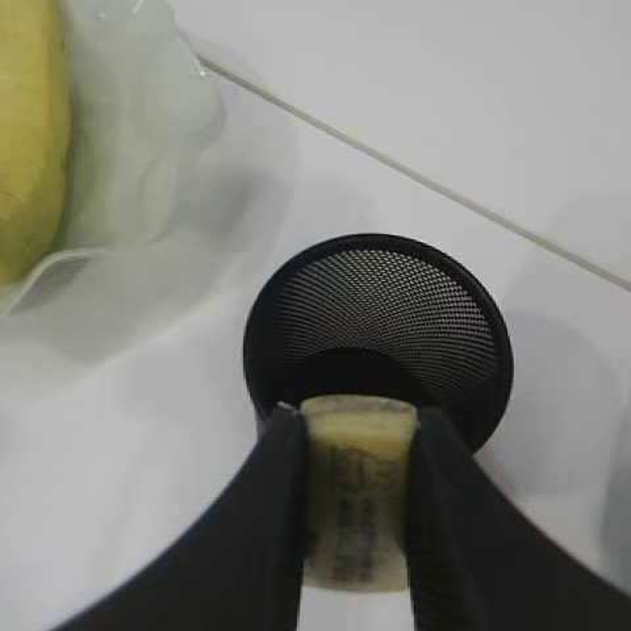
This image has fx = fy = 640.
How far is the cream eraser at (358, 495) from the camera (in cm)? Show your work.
Physical size ≈ 3.3 cm
Edge pixels: (358, 396), (358, 592)
Size in the image = 592 − 396 = 196 px
Depth = focal length × physical size ÷ size in the image = 640 × 3.3 ÷ 196 = 10.8 cm
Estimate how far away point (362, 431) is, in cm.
10.5
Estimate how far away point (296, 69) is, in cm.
39.9
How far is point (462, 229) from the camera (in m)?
0.350
